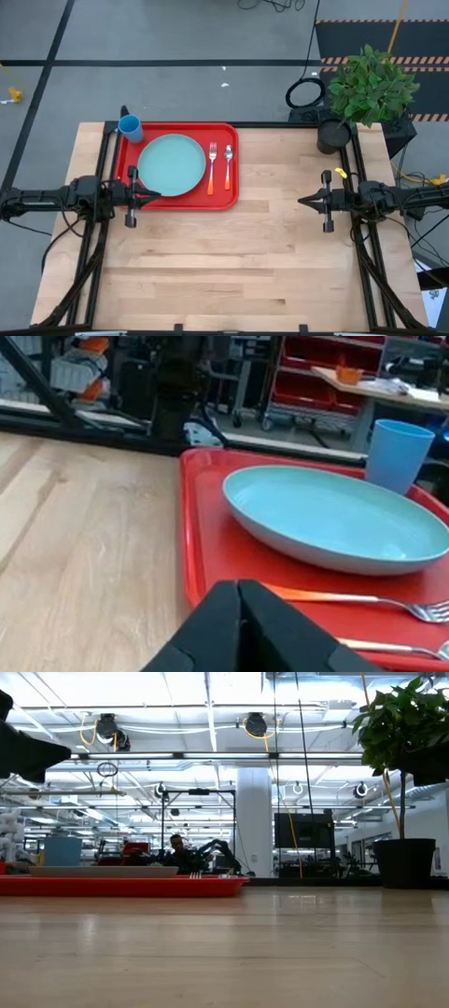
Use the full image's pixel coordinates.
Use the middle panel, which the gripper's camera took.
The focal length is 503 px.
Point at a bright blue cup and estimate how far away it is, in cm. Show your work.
Location: (400, 452)
Edges: (369, 444), (421, 464)
Size in the image = sqrt((421 - 369)^2 + (464 - 444)^2) = 56 px
True size: about 7.0 cm
Depth = focal length * true size / size in the image = 503 * 7.0 / 56 = 62.9 cm
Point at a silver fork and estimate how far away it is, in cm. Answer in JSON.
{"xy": [384, 601], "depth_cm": 43.1}
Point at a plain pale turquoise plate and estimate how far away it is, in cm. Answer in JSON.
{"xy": [338, 519], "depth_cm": 58.7}
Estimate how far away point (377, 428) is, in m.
0.664
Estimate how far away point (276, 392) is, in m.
4.048
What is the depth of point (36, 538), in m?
0.453
